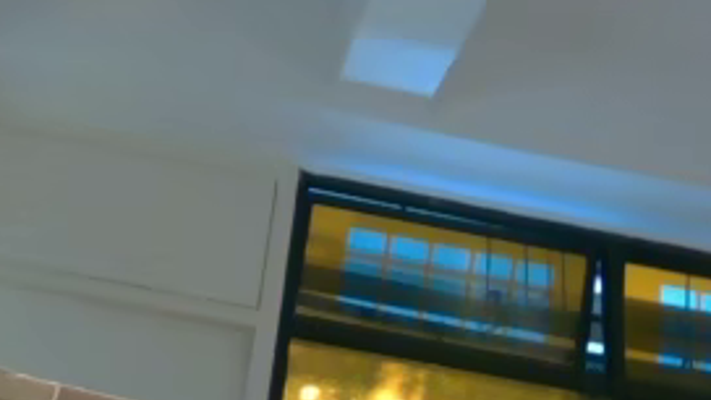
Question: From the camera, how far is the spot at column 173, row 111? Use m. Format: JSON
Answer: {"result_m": 2.64}

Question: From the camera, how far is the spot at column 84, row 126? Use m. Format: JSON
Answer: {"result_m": 2.71}

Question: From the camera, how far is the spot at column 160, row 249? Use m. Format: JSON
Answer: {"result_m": 2.62}

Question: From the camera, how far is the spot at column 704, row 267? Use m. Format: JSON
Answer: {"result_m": 2.95}

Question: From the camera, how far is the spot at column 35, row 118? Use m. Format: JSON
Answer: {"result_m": 2.70}

